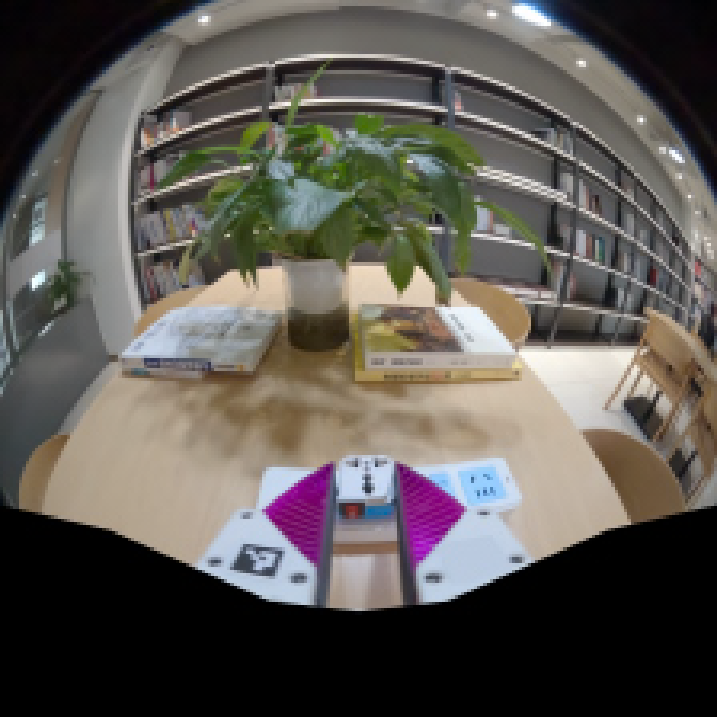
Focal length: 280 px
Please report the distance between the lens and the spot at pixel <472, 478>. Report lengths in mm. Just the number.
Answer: 188
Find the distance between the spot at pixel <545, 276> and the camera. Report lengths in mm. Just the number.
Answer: 1928
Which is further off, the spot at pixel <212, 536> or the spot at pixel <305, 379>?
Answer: spot at pixel <305, 379>
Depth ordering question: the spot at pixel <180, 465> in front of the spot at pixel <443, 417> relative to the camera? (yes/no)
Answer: yes
